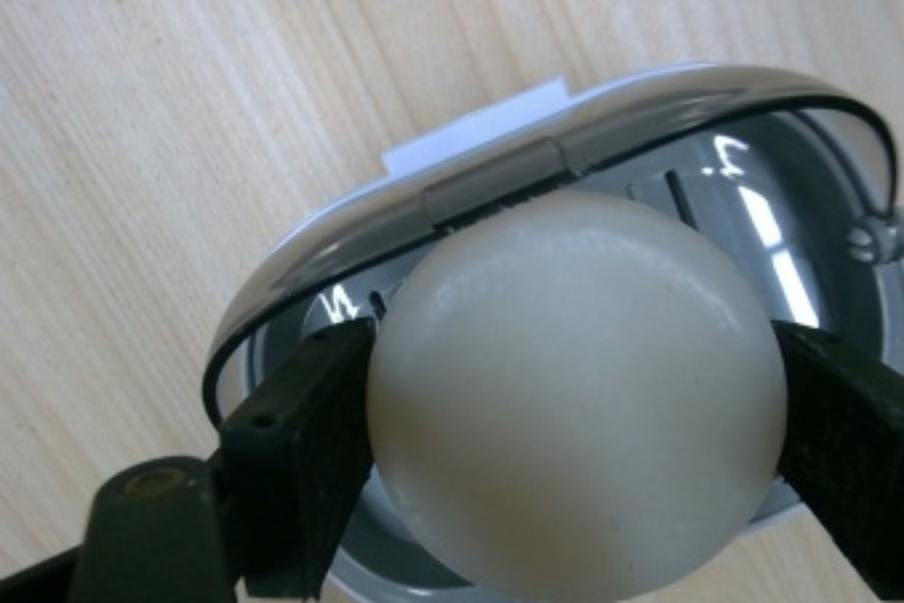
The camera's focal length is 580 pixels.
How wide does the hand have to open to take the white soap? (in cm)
5.7
